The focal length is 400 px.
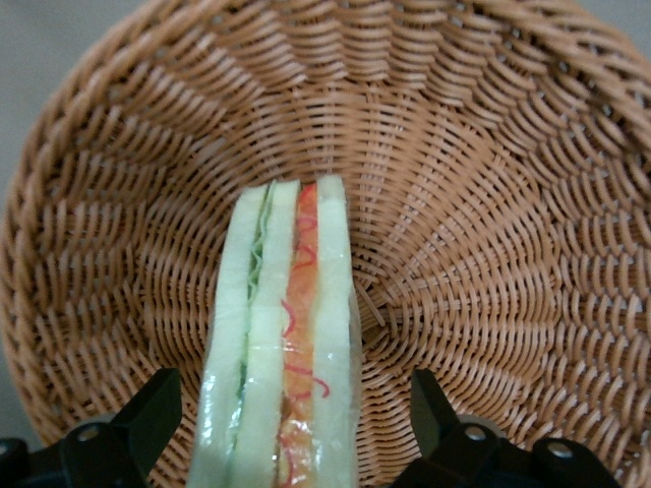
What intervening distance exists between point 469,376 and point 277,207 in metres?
0.133

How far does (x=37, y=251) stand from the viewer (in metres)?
0.164

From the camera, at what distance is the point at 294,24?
5.87 inches

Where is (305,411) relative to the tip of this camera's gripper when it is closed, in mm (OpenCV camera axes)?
(5, -1, -40)

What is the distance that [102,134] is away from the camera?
0.155 meters

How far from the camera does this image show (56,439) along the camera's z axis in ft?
0.586

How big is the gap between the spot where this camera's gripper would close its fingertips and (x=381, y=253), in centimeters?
6.9

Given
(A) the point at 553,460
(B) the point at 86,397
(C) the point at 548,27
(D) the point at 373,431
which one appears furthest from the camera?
(D) the point at 373,431

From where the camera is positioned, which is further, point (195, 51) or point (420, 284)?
point (420, 284)

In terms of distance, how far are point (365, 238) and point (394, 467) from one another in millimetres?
131

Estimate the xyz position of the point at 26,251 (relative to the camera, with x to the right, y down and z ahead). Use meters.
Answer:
(-0.123, 0.001, 0.160)

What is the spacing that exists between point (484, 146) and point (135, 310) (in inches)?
7.65

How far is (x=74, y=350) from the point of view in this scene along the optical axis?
7.35 inches

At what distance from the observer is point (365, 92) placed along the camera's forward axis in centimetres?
17.6

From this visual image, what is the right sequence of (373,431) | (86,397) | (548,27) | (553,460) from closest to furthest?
(553,460) < (548,27) < (86,397) < (373,431)

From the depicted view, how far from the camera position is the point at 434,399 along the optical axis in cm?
12.4

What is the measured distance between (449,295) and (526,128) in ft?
0.271

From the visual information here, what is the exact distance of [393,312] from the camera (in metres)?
0.198

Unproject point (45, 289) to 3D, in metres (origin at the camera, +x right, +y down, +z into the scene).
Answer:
(-0.123, 0.017, 0.170)

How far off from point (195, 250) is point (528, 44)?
16.5 cm

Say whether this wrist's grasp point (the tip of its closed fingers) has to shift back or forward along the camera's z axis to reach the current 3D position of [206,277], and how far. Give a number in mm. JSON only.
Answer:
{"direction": "forward", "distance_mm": 35}

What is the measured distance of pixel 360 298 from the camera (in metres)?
0.195

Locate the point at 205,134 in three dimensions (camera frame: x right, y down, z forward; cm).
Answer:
(-5.7, -5.4, 18.4)

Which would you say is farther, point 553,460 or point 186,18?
point 186,18

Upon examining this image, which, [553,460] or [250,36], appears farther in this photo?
[250,36]

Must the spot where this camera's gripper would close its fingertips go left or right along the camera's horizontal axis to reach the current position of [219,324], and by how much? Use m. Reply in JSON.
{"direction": "left", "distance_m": 0.027}

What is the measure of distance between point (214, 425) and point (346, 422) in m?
0.042
